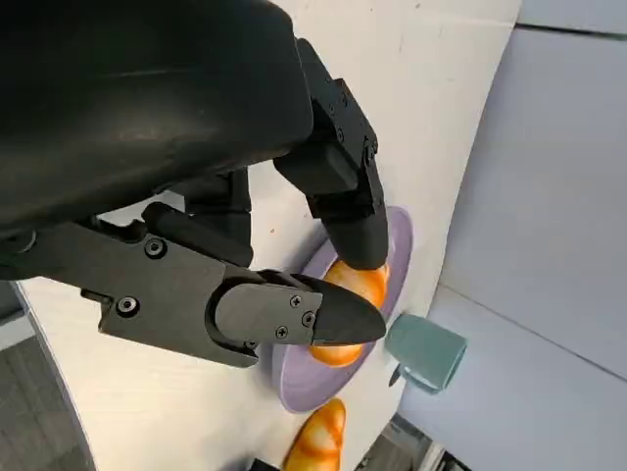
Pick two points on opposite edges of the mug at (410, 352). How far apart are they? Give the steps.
Actual size ≈ 9.8 cm
Edges: (385, 341), (455, 372)
Size in pixels = √((455 − 385)² + (372 − 341)²) = 77 px
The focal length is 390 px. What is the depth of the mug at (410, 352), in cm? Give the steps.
Depth = focal length × actual size ÷ size in pixels = 390 × 9.8 ÷ 77 = 49.6 cm
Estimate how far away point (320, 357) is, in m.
0.31
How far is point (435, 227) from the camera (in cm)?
53.2
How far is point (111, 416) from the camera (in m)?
0.19
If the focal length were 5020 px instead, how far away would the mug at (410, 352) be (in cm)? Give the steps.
Depth = focal length × actual size ÷ size in pixels = 5020 × 9.8 ÷ 77 = 638.9 cm
